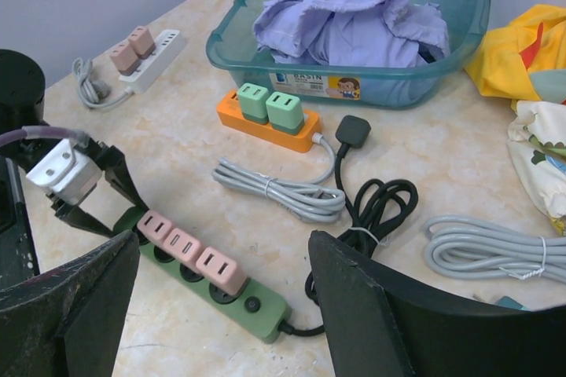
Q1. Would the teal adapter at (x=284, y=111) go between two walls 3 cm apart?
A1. no

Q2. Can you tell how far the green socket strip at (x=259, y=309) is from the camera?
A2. 33 cm

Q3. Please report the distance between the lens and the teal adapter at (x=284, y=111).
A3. 42 cm

